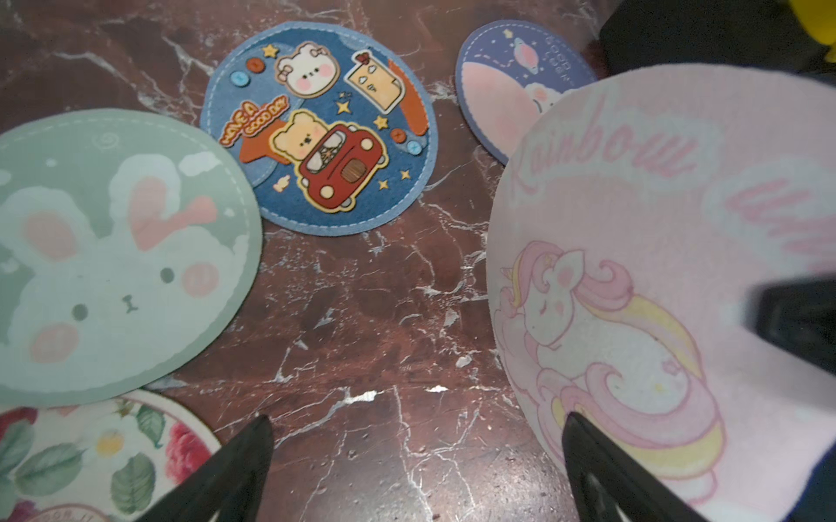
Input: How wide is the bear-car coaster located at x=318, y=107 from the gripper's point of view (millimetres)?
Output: My estimate is 168mm.
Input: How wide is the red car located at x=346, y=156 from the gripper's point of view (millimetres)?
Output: My estimate is 48mm.
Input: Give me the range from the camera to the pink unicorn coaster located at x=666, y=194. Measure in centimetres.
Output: The pink unicorn coaster located at x=666, y=194 sits about 9.3cm away.
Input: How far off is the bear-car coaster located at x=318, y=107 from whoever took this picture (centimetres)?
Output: Depth: 23.9cm.
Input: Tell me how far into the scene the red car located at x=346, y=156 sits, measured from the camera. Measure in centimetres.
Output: The red car located at x=346, y=156 sits about 23.5cm away.
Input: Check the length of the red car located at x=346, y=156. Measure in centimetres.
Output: About 7.4cm, I think.
